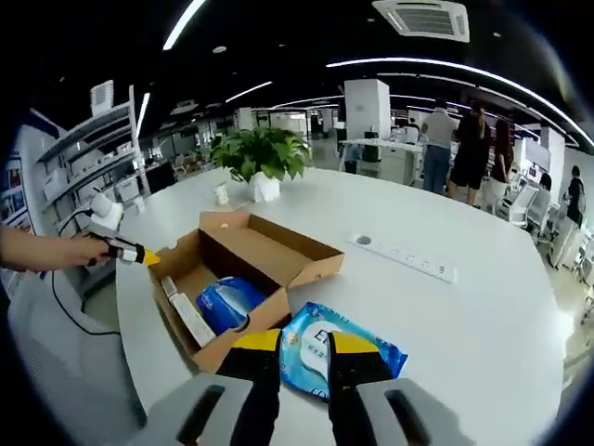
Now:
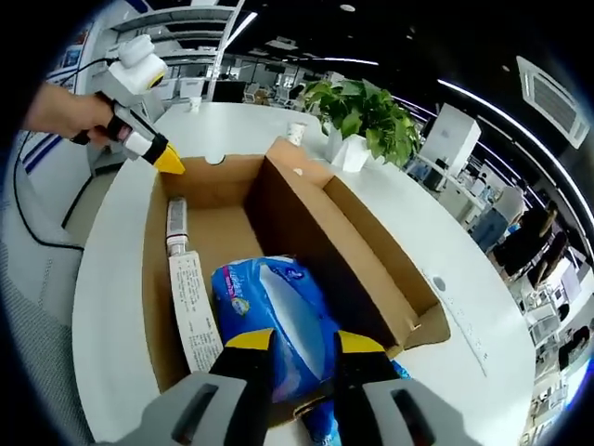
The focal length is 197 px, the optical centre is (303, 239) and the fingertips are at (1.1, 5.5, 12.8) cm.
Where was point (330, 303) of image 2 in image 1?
[255, 286]
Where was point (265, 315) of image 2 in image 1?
[221, 304]
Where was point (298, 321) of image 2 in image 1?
[238, 299]
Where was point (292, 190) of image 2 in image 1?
[220, 243]
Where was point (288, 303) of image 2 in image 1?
[231, 294]
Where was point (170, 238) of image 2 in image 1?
[170, 297]
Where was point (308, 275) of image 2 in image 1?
[240, 278]
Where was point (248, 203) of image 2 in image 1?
[204, 259]
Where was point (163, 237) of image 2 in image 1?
[166, 298]
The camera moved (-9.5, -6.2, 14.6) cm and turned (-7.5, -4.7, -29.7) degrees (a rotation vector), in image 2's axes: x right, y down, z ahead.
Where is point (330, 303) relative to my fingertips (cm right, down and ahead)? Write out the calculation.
Same point in image 1: (255, 286)
Lens distortion: too large to triangulate
Depth ≈ 16.5 cm
Right of the camera ≈ 2.3 cm
Down from the camera ≈ 5.6 cm
Offset = (right, down, depth) − fingertips = (2.3, 5.6, 16.5) − (1.1, 5.5, 12.8) = (1.2, 0.1, 3.7) cm
Between the fingers? no
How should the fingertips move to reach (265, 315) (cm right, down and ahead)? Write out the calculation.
Same point in image 1: (221, 304)
Lens distortion: small
Corrected for the turn = (221, 304) rotated by (7.5, 4.7, 29.7) degrees = (226, 234)
Disparity in y = 234 − 315 = -81 px
Pixels from centre = 234 − 239 = -5 px
Depth = (focal length × move down − pixels from centre × move ahead) / disparity = (197 × (-6.2) − (-5) × 14.6) / (-81) = (-1221.4 − (-73)) / (-81) = -1148.4 / (-81) = 14.2 cm
Right of the camera ≈ -2.9 cm
Down from the camera ≈ 5.8 cm
Offset = (right, down, depth) − fingertips = (-2.9, 5.8, 14.2) − (1.1, 5.5, 12.8) = (-4.0, 0.3, 1.4) cm
Between the fingers? maybe
